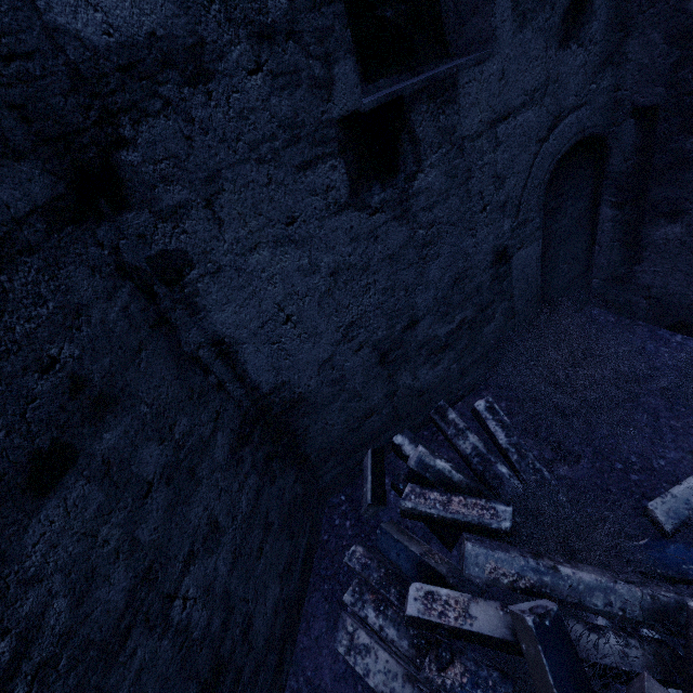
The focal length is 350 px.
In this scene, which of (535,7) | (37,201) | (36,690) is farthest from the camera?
(535,7)

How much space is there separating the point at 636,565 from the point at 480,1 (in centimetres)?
360

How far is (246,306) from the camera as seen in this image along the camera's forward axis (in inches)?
84.2

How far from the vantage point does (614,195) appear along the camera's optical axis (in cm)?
330

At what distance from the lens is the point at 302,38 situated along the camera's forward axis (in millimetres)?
1720

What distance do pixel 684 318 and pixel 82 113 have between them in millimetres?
4835

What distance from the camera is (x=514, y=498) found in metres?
2.51

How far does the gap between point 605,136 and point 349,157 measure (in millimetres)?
2608

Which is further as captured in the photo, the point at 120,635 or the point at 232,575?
the point at 232,575

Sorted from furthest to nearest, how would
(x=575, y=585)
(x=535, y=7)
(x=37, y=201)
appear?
(x=535, y=7)
(x=575, y=585)
(x=37, y=201)

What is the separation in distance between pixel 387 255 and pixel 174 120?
145 centimetres

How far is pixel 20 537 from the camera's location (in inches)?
45.0

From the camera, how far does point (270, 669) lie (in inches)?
87.3

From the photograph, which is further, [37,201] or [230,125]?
[230,125]

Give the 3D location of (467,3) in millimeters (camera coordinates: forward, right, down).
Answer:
(2207, 769, -2183)

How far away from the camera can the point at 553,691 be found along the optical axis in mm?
1595

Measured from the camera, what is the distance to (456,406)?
12.0 ft

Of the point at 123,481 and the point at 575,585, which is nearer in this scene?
the point at 123,481

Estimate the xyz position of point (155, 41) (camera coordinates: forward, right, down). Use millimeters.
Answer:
(1477, -814, -1299)

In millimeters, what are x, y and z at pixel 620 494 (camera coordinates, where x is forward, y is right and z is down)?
(2580, 2044, 1101)

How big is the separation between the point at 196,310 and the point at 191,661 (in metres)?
1.77

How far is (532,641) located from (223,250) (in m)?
2.55

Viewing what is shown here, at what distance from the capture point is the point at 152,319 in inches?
70.0
